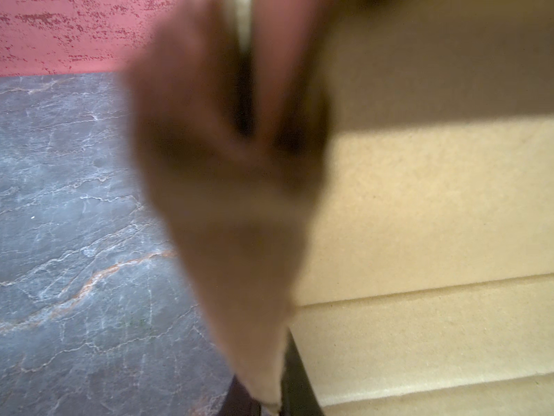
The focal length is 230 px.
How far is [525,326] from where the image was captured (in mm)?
147

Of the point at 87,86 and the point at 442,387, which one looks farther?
the point at 87,86

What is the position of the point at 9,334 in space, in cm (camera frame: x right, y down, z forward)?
(-17.9, 7.9, 15.1)

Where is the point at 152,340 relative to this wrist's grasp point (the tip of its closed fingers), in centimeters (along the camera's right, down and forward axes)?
(-7.8, 3.0, 5.6)

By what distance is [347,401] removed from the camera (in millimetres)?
133

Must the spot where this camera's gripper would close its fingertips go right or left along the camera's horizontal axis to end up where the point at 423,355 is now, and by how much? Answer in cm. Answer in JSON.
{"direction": "right", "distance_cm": 9.1}

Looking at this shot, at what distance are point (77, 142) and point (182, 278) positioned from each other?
7.83 inches

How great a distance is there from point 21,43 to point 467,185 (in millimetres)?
511

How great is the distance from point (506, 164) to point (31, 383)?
25.2 centimetres

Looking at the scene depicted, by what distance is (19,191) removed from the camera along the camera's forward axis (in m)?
0.21

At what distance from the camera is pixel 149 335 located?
0.15m

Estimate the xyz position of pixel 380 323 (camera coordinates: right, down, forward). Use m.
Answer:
(0.065, 0.068, 0.150)

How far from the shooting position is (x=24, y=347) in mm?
147

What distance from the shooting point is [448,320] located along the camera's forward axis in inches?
5.86

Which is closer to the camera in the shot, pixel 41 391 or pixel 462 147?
pixel 462 147

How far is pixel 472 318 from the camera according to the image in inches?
5.87

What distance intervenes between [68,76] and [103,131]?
0.451ft

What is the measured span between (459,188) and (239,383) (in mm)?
85

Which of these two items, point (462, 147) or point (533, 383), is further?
point (533, 383)

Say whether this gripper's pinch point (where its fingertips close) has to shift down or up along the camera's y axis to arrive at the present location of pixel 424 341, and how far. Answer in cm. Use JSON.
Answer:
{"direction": "down", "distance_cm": 2.6}

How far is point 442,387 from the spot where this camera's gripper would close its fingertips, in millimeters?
114

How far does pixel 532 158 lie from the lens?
67 millimetres

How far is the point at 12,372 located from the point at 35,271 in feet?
0.20

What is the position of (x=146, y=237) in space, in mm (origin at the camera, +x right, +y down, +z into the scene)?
(-106, 23, 187)

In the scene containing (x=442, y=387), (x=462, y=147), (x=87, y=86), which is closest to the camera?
(x=462, y=147)

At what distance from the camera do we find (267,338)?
0.09 m

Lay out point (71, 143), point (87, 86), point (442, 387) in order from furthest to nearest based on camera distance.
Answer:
point (87, 86)
point (71, 143)
point (442, 387)
